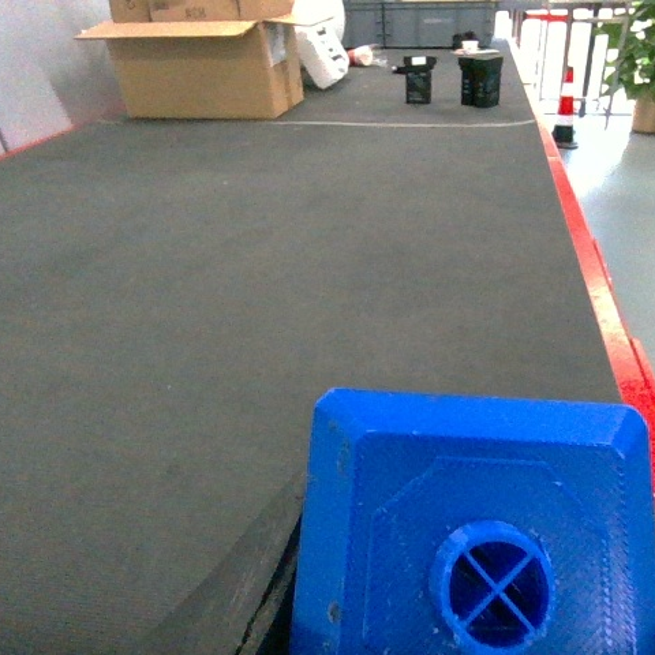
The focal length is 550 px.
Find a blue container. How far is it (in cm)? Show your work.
Location: (482, 526)
Endpoints: (303, 522), (652, 522)
Size in the image = 652 - 303 = 349 px
True size: about 4.4 cm
Distance = focal length * true size / size in the image = 550 * 4.4 / 349 = 6.9 cm
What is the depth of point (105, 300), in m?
0.70
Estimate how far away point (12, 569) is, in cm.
38.2
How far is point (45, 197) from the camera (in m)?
1.04
